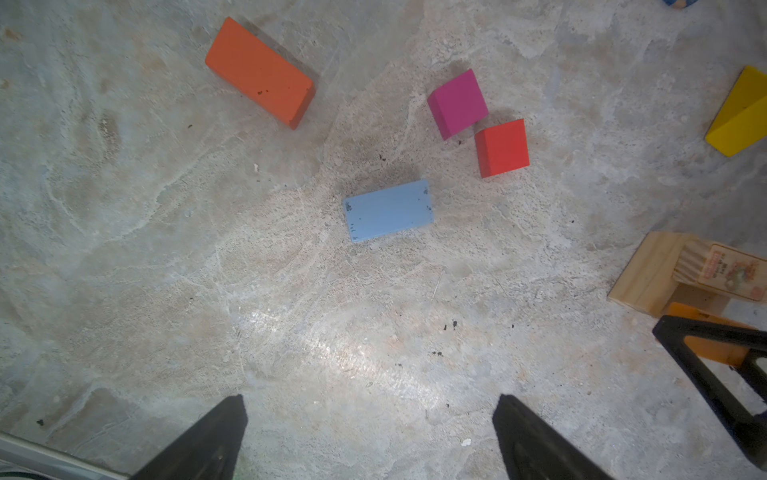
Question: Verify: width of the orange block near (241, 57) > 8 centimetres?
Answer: No

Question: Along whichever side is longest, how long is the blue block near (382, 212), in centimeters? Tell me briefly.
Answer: That's around 6.0 centimetres.

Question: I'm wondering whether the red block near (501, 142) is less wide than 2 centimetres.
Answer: No

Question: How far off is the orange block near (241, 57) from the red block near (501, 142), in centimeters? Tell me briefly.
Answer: About 17.6 centimetres apart.

